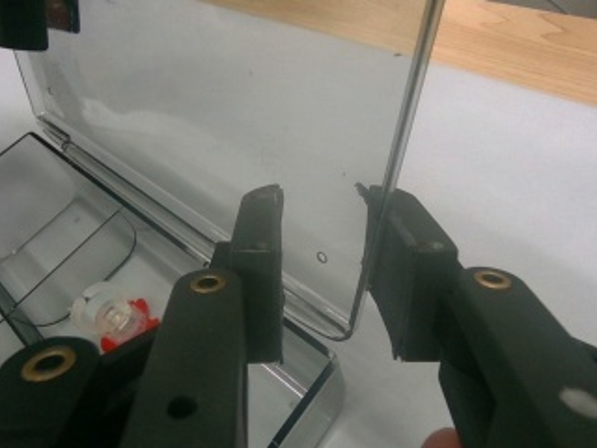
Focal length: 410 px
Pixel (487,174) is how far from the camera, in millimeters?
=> 181 millimeters
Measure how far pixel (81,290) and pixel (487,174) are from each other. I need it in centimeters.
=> 18.7 centimeters
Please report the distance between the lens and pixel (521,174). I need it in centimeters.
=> 17.7 centimeters
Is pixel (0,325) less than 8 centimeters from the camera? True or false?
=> False
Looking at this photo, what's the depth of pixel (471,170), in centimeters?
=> 18.4 centimeters
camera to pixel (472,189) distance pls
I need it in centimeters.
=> 17.8 centimeters
